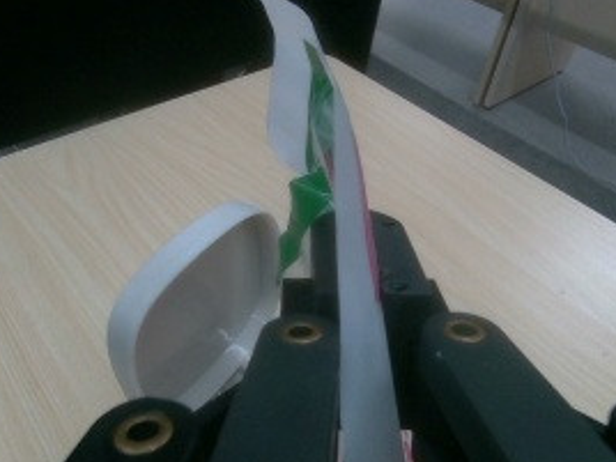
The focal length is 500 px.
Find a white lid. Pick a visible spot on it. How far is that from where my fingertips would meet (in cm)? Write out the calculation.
Where the fingertips would meet: pixel (344, 245), depth ≈ 11.2 cm
White lid: pixel (196, 306), depth ≈ 16.9 cm
Ahead = object depth - fingertip depth = 16.9 - 11.2 = 5.7 cm
Right of the fingertips ≈ -4.5 cm
Down from the fingertips ≈ 2.4 cm
Total distance = √(ahead² + right² + down²) = √(5.7² + (-4.5)² + 2.4²) = 7.6 cm
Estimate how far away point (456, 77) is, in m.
1.938
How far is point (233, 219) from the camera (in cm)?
16.1
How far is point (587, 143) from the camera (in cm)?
168.8
